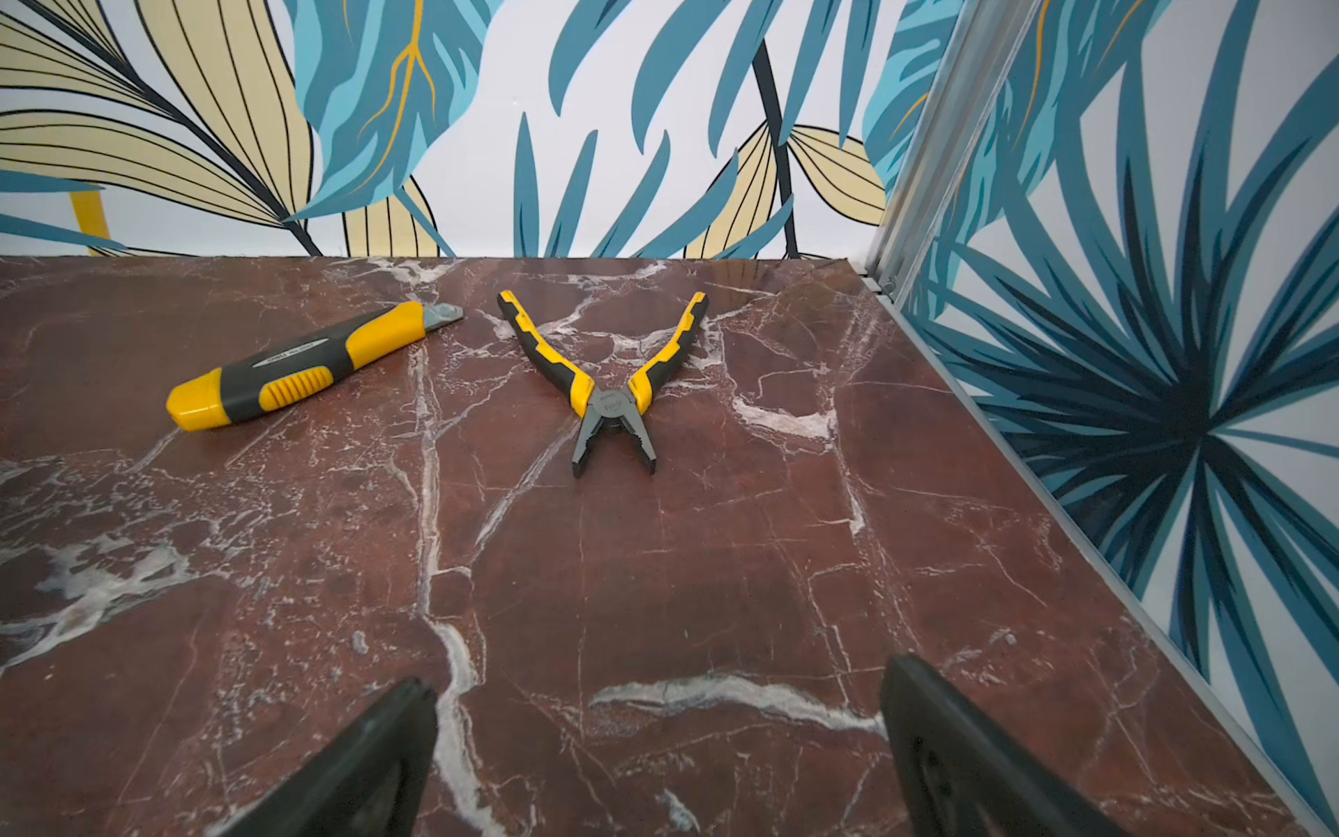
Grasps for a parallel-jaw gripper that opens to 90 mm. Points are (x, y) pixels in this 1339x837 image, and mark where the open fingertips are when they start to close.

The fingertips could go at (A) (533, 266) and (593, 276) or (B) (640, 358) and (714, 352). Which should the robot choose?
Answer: B

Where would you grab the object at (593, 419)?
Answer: [[609, 370], [720, 375]]

